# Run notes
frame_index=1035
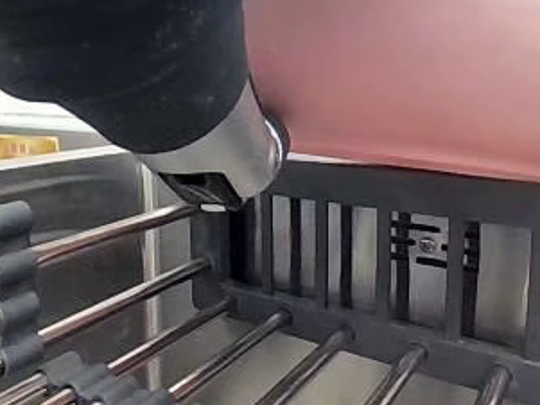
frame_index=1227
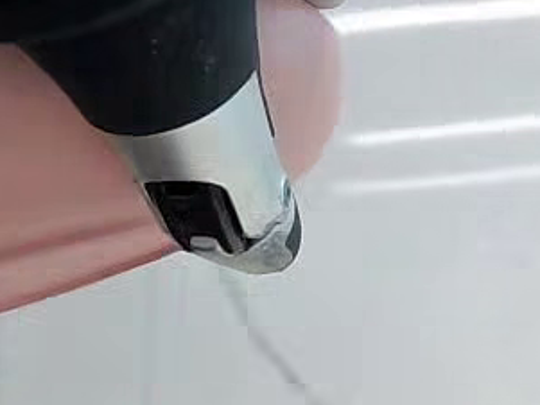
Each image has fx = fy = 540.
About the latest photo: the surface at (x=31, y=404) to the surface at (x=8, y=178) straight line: 0.470 meters
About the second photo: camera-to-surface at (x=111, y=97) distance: 0.060 meters
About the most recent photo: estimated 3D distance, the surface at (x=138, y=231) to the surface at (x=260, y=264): 0.023 meters
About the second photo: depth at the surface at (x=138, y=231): 0.099 meters
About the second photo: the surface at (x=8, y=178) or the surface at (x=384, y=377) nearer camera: The surface at (x=8, y=178)
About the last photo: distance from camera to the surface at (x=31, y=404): 0.488 meters
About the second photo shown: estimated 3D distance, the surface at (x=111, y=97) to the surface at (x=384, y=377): 0.455 meters
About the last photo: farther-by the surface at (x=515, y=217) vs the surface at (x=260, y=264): 0.416 meters
